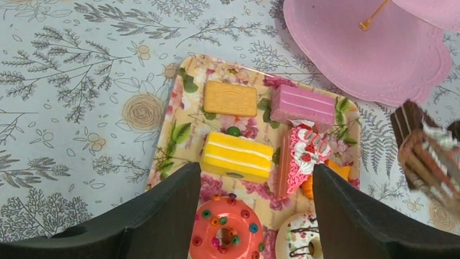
With y growing downward, would a filter keeping objects whose y is smaller than the y of the yellow cake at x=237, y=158 keep the red doughnut? Answer: No.
Which of the yellow cake or the red doughnut survives longer if the picture is cropped downward from its top? Answer: The red doughnut.
